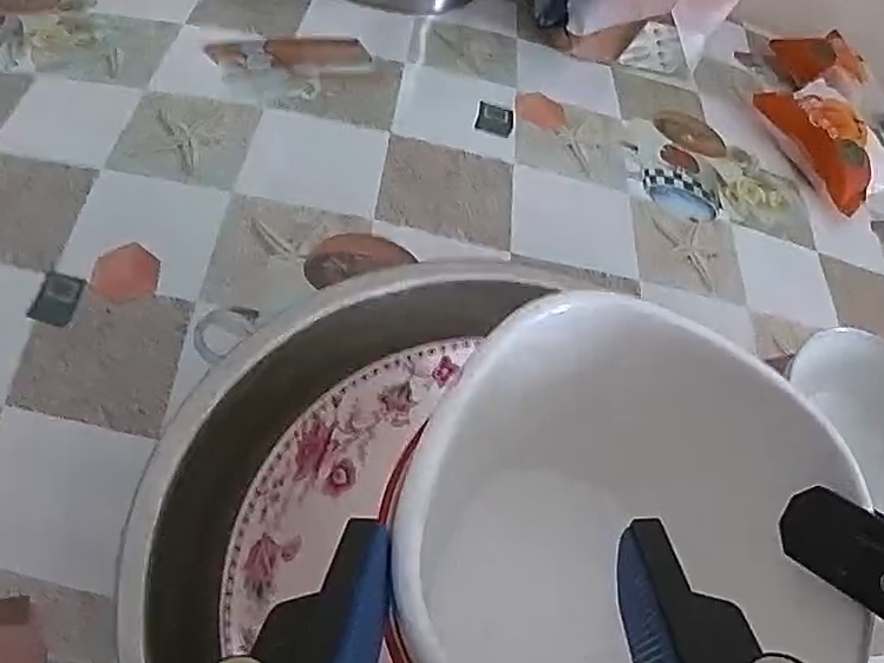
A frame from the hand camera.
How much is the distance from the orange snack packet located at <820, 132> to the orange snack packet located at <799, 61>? approximately 0.114 m
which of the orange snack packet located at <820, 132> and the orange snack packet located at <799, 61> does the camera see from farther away the orange snack packet located at <799, 61>
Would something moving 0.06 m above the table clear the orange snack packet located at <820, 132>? yes
